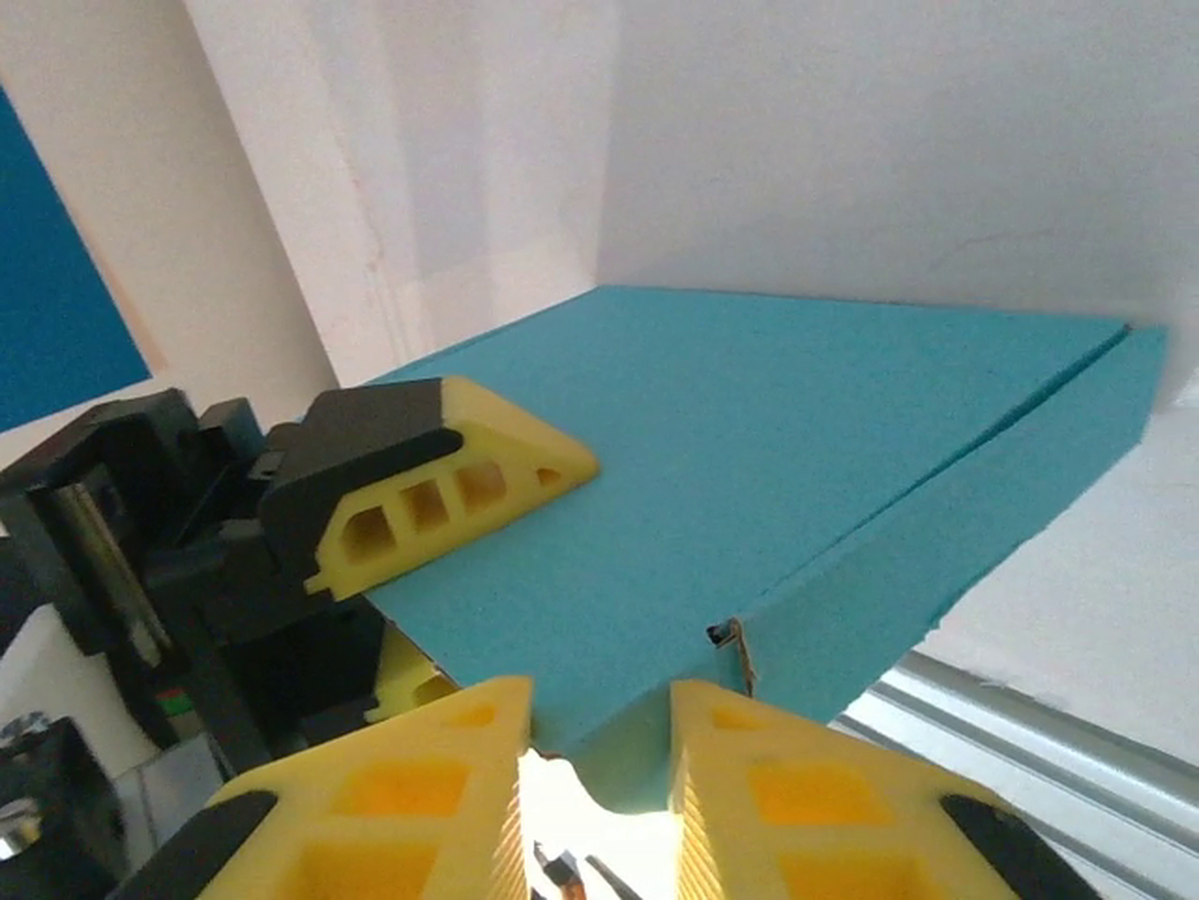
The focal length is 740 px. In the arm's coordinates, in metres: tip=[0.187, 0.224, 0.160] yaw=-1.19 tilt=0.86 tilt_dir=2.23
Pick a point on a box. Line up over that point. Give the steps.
Box: pixel (787, 471)
Where the gripper would land: (700, 638)
Gap right in the picture ≈ -0.017 m (as if seen from straight overhead; perspective puts the point's pixel right of the landing spot)
Gap up in the picture ≈ -0.004 m
Picture right, in the arm's axes = (cos(yaw), sin(yaw)) = (cos(-1.19), sin(-1.19)) = (0.372, -0.928)
Picture up, in the arm's axes = (-sin(yaw), cos(yaw)) = (0.928, 0.372)
Move = gap right * picture right + gap up * picture up = -0.017 * (0.372, -0.928) + (-0.004) * (0.928, 0.372) = (-0.010, 0.014) m
New position = tip + move = (0.187, 0.224) + (-0.010, 0.014) = (0.177, 0.238) m
Distance to move = sqrt((-0.010)^2 + 0.014^2) = 0.017 m
Lined up to begin with (within 0.02 m)? 0.017 < 0.02, so yes
